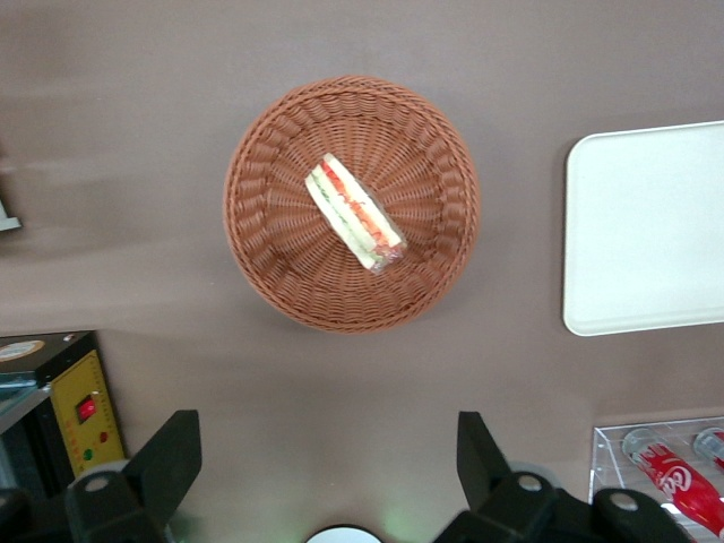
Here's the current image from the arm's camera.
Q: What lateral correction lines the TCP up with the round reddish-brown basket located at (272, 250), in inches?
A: Left by 4.0in
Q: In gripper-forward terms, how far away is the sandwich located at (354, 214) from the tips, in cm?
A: 31.2cm
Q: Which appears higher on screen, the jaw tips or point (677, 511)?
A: The jaw tips
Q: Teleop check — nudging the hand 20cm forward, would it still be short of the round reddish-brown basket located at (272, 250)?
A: Yes
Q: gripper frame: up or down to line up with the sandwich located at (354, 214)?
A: Up
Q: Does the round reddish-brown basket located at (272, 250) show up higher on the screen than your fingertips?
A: Yes
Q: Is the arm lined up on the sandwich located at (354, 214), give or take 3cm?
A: No
